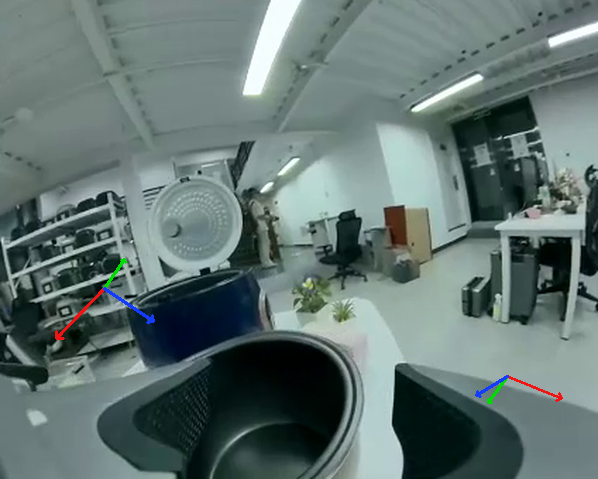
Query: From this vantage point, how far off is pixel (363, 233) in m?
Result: That's 3.52m.
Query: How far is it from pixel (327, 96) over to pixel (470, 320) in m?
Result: I'd say 3.32m.
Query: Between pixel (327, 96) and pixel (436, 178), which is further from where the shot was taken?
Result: Pixel (436, 178), I'd say.
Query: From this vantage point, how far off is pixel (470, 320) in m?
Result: Roughly 1.41m from the viewpoint.
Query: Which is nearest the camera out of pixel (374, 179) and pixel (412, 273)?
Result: Pixel (412, 273) is nearer.
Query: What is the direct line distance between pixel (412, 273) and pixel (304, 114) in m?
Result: 2.99m
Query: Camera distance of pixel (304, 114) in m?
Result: Looks like 3.36m.
